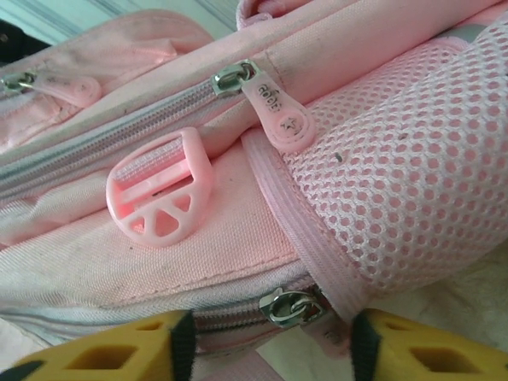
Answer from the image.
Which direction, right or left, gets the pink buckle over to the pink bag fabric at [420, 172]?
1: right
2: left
1
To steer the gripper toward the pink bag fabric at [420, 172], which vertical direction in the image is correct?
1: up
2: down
1
